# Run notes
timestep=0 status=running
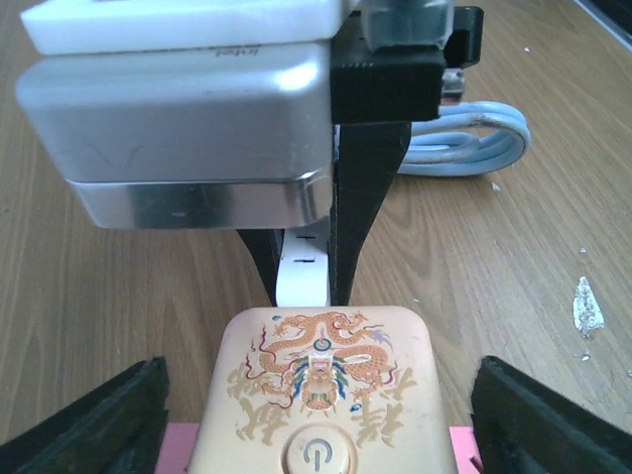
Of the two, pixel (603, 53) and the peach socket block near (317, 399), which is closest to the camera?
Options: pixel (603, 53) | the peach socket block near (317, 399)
the peach socket block near (317, 399)
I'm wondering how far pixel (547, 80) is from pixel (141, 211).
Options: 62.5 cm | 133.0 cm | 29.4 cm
29.4 cm
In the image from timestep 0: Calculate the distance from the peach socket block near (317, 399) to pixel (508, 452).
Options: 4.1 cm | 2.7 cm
4.1 cm
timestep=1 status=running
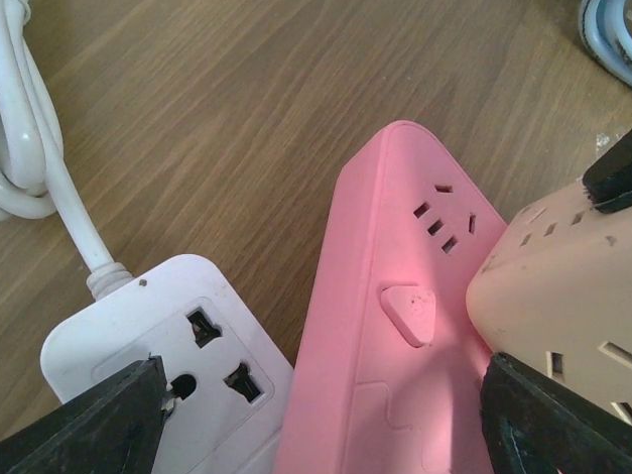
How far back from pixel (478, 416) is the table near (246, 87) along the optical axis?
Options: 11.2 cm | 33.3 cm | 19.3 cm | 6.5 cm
6.5 cm
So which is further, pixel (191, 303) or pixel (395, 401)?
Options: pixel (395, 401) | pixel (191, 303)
pixel (191, 303)
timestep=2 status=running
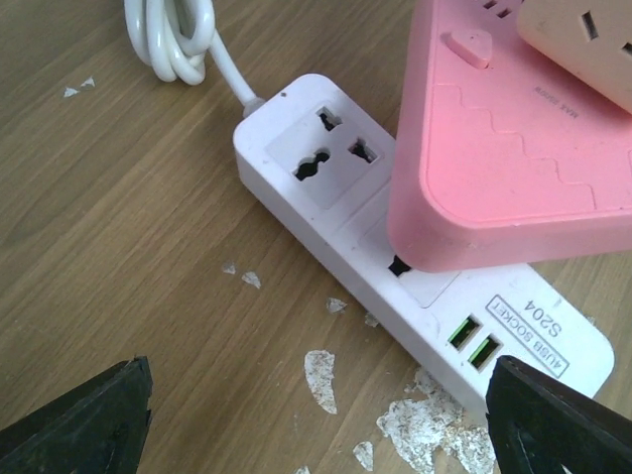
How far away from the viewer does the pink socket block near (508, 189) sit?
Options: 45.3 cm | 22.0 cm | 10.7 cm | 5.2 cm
10.7 cm
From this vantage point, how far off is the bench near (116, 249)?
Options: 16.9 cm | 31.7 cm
16.9 cm
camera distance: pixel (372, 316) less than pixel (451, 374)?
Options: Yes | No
No
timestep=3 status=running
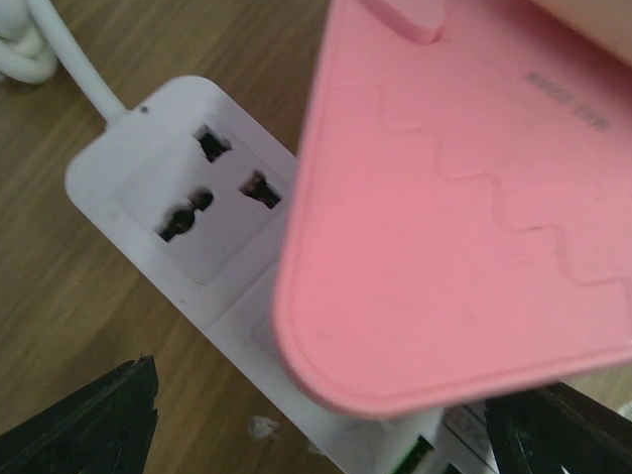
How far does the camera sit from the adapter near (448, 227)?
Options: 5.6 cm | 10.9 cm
5.6 cm
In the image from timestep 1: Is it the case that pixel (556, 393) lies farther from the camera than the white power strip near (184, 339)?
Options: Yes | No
No
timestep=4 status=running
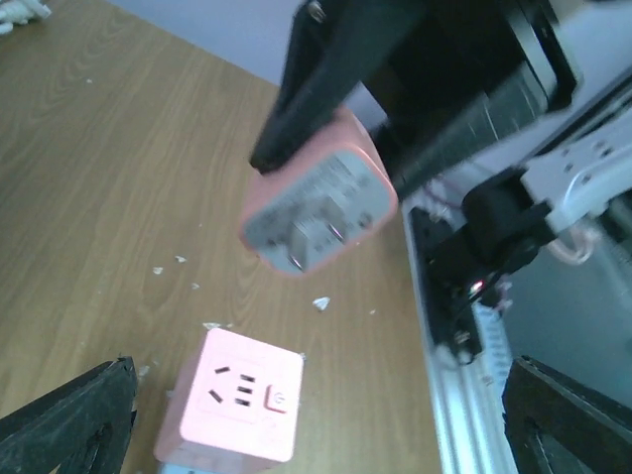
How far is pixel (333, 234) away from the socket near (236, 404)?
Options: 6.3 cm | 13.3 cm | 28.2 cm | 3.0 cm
13.3 cm
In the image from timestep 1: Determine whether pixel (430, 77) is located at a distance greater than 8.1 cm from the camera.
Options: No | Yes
Yes
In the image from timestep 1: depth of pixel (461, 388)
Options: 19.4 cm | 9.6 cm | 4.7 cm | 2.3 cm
9.6 cm
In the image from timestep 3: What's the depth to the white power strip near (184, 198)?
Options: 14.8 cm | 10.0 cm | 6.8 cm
10.0 cm
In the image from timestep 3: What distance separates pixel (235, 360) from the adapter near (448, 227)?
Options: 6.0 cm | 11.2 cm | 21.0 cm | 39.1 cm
6.0 cm
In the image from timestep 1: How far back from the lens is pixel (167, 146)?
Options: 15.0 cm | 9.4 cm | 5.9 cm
15.0 cm
